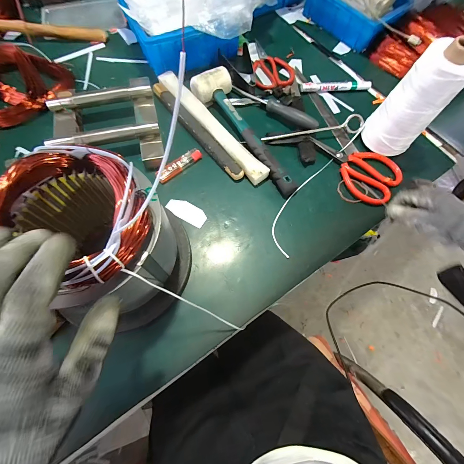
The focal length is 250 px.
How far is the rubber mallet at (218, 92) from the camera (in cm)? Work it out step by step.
Edge pixels: (197, 74), (297, 188)
Real size: about 26.8 cm
Apparent size = sqrt((297 - 197)^2 + (188 - 74)^2) = 152 px
Depth = focal length * real size / apparent size = 250 * 26.8 / 152 = 44.1 cm
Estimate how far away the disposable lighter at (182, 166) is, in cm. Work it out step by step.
Edge pixels: (160, 179), (200, 151)
Real size: about 8.6 cm
Apparent size = sqrt((200 - 160)^2 + (179 - 151)^2) = 49 px
Depth = focal length * real size / apparent size = 250 * 8.6 / 49 = 43.9 cm
